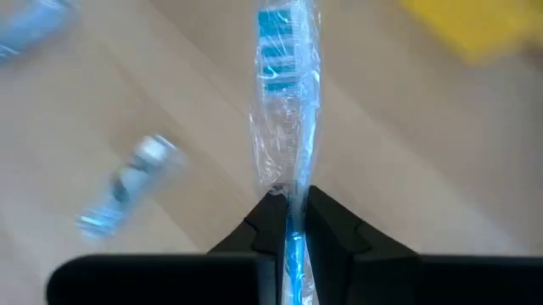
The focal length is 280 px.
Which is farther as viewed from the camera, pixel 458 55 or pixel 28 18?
pixel 28 18

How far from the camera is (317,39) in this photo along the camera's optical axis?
181 mm

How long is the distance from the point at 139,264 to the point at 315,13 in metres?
0.19

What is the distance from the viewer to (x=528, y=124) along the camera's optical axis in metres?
0.16

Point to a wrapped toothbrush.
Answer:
(284, 101)

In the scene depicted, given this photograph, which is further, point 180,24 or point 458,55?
point 180,24

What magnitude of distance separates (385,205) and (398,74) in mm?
82

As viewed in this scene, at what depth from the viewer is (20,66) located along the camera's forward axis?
0.675 feet

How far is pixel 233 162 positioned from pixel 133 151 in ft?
0.23

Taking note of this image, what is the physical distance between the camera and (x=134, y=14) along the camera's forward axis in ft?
0.66

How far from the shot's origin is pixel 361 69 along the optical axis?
0.576 ft

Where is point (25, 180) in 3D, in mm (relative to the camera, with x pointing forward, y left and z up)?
(194, 174, -21)

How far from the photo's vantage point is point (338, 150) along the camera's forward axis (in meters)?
0.17

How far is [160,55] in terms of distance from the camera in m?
0.19

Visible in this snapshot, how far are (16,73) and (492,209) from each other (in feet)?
1.10

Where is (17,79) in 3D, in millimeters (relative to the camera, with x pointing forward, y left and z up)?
(205, 190, 54)

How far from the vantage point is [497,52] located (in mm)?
167
